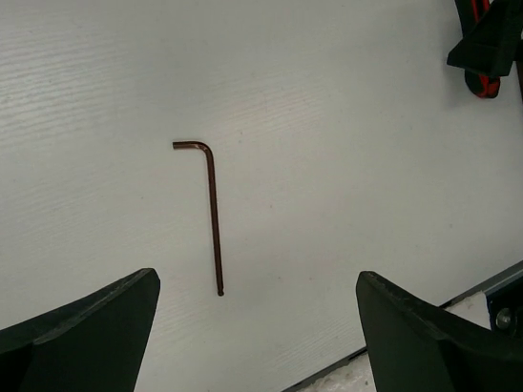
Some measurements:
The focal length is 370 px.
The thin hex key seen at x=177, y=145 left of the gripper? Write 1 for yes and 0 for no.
1
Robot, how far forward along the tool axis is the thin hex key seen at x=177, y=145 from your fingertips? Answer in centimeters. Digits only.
18.2
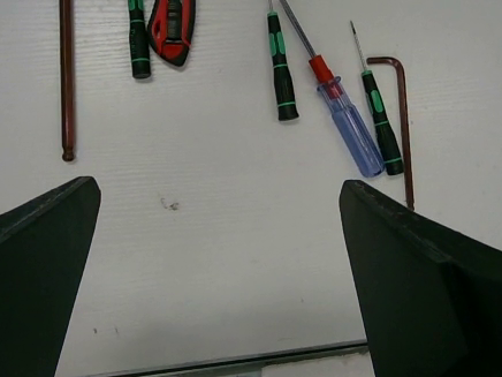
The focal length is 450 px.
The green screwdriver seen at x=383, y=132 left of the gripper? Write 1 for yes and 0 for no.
0
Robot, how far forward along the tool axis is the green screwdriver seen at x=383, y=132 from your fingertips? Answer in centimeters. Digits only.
18.0
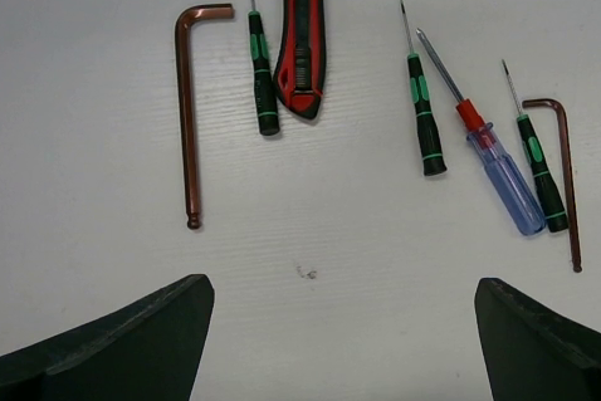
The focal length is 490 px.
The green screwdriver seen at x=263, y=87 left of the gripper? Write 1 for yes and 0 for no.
1
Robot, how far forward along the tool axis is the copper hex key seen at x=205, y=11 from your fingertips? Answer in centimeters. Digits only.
29.7
